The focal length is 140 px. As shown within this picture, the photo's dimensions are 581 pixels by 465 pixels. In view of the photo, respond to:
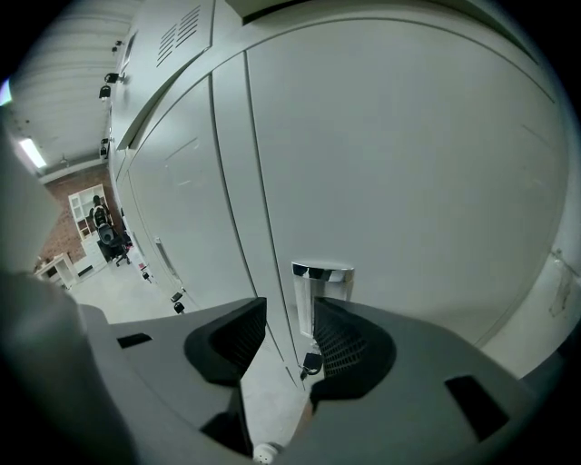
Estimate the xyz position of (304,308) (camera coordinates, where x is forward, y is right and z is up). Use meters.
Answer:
(0.107, 0.014, -0.067)

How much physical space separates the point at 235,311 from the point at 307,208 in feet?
0.238

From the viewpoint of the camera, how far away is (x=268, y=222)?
3.41 inches

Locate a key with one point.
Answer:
(312, 362)

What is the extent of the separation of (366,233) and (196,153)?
12.9 centimetres

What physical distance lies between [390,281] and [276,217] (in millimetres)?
81

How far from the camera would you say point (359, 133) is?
0.163ft

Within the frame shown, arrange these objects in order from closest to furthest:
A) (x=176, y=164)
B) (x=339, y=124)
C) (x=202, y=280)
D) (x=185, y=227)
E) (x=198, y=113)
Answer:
(x=339, y=124), (x=198, y=113), (x=176, y=164), (x=185, y=227), (x=202, y=280)

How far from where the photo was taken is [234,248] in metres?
0.110

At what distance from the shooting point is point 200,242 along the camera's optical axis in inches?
5.08

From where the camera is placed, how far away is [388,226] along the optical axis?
6.0 centimetres

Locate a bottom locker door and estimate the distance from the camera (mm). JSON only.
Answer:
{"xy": [408, 182], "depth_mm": 49}

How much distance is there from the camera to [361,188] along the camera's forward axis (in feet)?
0.194

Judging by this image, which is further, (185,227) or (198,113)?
(185,227)

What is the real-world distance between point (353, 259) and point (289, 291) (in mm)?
59

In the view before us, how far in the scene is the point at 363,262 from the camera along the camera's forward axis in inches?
2.86

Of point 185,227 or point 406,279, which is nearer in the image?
point 406,279

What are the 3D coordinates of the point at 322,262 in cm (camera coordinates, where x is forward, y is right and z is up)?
(8.3, 2.2, -2.1)

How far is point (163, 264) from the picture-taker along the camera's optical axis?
0.236 m
